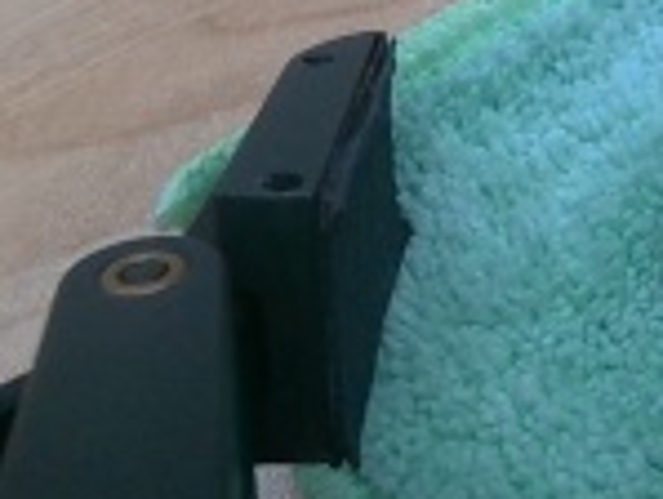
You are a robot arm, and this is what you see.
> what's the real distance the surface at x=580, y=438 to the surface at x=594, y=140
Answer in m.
approximately 0.030 metres
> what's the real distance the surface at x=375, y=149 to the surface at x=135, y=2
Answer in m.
approximately 0.050 metres
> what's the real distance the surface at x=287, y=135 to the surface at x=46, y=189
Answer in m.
approximately 0.046 metres
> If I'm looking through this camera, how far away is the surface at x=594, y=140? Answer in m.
approximately 0.098 metres
